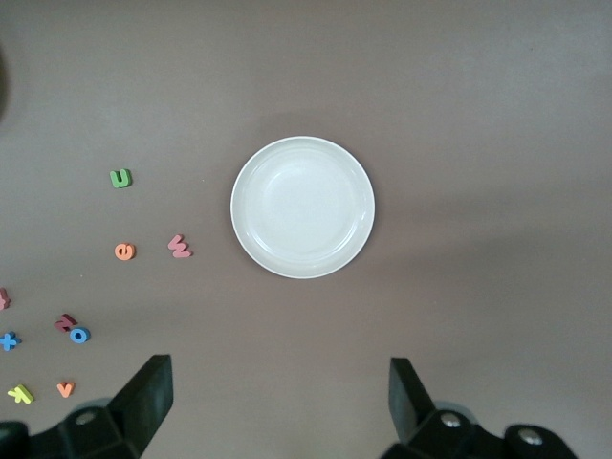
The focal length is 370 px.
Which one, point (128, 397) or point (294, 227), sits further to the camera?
point (294, 227)

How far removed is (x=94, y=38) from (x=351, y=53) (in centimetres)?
34.3

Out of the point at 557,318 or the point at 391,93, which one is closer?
the point at 391,93

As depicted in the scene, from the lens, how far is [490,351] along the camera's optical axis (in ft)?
1.915

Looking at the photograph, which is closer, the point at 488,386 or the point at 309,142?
the point at 309,142

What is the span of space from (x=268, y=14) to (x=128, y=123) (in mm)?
240

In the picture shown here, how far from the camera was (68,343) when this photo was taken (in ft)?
1.908

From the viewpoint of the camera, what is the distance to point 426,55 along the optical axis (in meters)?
0.492

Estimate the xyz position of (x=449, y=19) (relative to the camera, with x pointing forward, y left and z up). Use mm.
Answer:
(483, -186, 279)

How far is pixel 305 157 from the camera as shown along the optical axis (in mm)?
513

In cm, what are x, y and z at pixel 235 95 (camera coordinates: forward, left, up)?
(50.3, 9.9, 18.5)

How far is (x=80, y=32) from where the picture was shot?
1.592 feet

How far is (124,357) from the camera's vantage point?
58.7cm

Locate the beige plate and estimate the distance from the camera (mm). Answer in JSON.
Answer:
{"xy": [302, 207], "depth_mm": 531}

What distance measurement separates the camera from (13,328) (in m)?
0.576

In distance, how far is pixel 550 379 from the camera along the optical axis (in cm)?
59.3

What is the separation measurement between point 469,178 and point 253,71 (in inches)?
13.19

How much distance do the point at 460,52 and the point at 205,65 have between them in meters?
0.343
